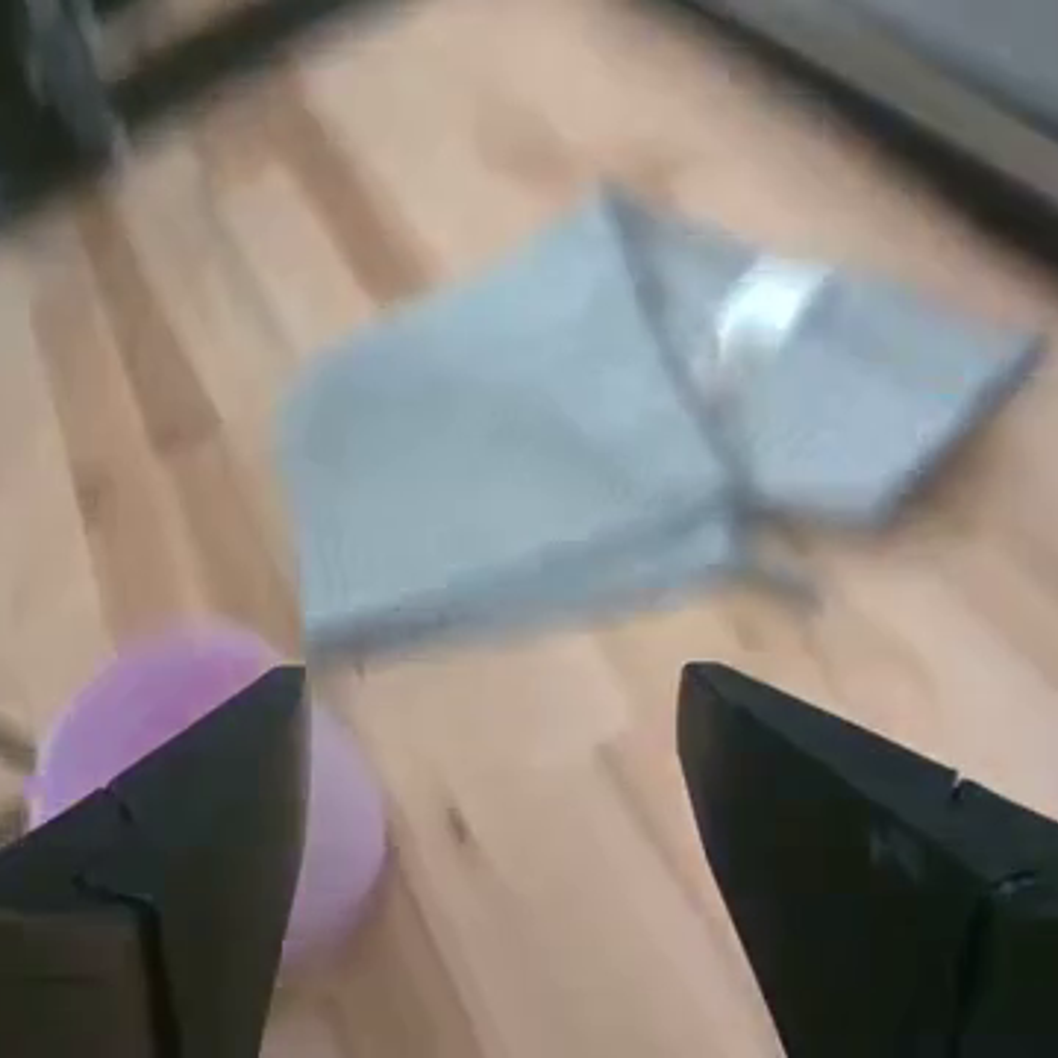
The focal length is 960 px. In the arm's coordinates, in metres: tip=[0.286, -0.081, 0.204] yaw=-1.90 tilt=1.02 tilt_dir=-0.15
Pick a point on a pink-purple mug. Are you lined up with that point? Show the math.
Pink-purple mug: pixel (166, 706)
Where the gripper would land if it went straight down: (648, 1022)
Error right in the picture ≈ -0.125 m
Error up in the picture ≈ 0.079 m
Picture right, in the arm's axes = (cos(yaw), sin(yaw)) = (cos(-1.90), sin(-1.90)) = (-0.323, -0.946)
Picture up, in the arm's axes = (-sin(yaw), cos(yaw)) = (0.946, -0.323)
Move = error right × picture right + error up × picture up = -0.125 × (-0.323, -0.946) + 0.079 × (0.946, -0.323) = (0.115, 0.093) m
Target = tip + move = (0.286, -0.081) + (0.115, 0.093) = (0.401, 0.012) m
Distance to move = √(0.115² + 0.093²) = 0.148 m
Lined up (within 0.02 m)? 0.148 ≥ 0.02, so no
